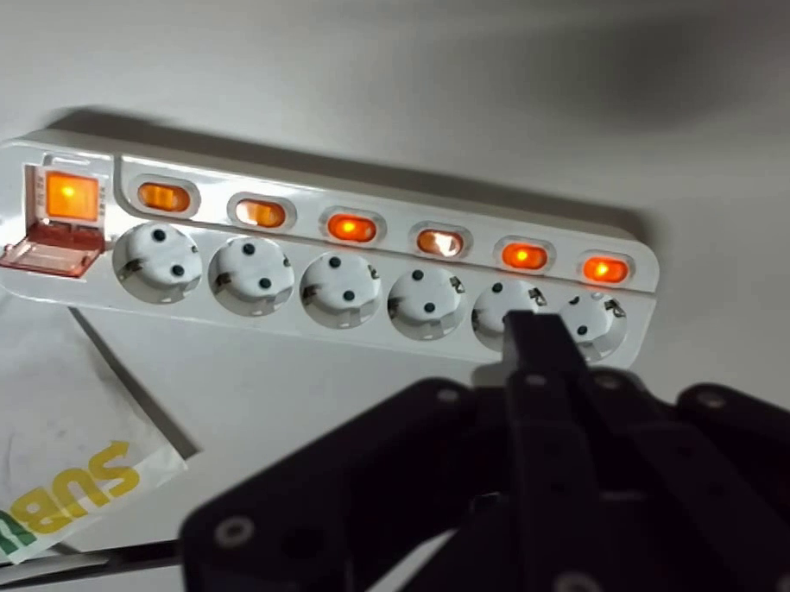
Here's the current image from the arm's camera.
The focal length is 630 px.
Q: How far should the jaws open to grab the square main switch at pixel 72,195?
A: Approximately 2.3cm
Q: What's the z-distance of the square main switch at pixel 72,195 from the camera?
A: Approximately 28.0cm
